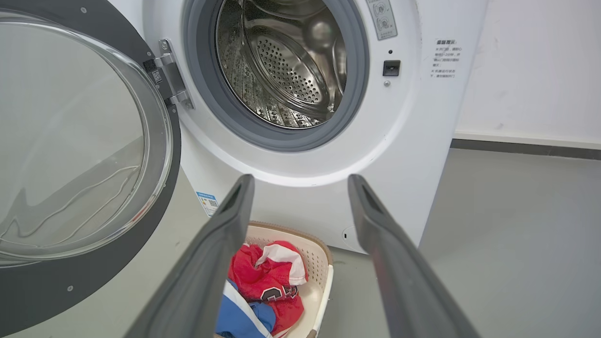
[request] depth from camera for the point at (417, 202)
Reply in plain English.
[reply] In camera coordinates, the point at (417, 202) has a depth of 0.453m.
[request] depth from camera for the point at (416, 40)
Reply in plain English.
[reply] In camera coordinates, the point at (416, 40) has a depth of 0.308m.
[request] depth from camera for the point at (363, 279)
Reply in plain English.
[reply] In camera coordinates, the point at (363, 279) has a depth of 0.586m.
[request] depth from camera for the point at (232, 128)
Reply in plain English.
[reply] In camera coordinates, the point at (232, 128) has a depth of 0.519m.
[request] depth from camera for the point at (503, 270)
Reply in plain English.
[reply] In camera coordinates, the point at (503, 270) has a depth of 0.562m.
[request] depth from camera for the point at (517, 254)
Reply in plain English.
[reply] In camera coordinates, the point at (517, 254) has a depth of 0.589m.
